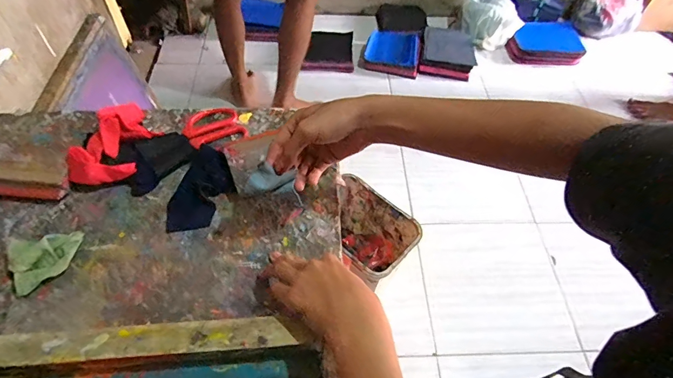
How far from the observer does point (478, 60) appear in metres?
1.859

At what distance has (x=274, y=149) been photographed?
0.483m

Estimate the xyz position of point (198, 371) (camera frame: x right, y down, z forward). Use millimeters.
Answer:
(-142, 188, 425)

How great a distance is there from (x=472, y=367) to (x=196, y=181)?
2.930 feet

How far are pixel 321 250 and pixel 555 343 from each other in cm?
93.7

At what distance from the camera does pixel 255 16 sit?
170.3 centimetres

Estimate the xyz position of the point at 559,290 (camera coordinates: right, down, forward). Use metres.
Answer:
(0.658, 0.300, 1.213)

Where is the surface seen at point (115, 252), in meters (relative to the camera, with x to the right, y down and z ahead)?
(-0.271, 0.079, 0.506)

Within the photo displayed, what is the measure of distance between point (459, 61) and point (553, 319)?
3.762 ft

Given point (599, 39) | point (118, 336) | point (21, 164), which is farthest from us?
point (599, 39)

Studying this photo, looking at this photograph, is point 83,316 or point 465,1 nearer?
point 83,316

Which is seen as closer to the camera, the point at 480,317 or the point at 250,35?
the point at 480,317

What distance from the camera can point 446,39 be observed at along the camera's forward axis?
1875 mm

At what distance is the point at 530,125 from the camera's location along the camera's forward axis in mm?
409

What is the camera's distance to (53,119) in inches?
25.34

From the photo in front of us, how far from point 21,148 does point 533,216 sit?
1.307m

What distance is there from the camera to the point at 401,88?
5.818 feet

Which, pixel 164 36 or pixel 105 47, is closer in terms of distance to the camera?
pixel 105 47

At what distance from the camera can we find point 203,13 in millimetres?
1891

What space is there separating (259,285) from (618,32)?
2343 millimetres

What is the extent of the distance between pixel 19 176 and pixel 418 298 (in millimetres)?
981

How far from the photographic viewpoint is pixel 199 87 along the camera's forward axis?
1.721m

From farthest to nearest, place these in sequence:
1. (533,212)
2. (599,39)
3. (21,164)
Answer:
(599,39) > (533,212) > (21,164)
